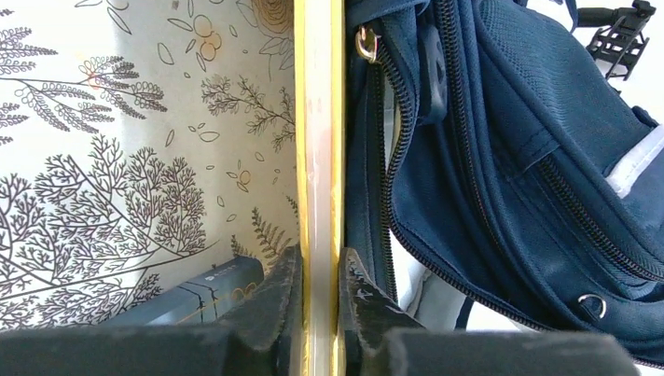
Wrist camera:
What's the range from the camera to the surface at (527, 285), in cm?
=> approximately 16.9cm
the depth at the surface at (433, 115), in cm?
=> approximately 15.8cm
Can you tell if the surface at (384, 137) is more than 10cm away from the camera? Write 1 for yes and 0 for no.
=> 1
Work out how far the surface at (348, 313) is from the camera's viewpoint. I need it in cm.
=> approximately 8.4cm
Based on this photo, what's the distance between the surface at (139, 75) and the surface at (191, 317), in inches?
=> approximately 3.9in
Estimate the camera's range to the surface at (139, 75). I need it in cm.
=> approximately 14.7cm
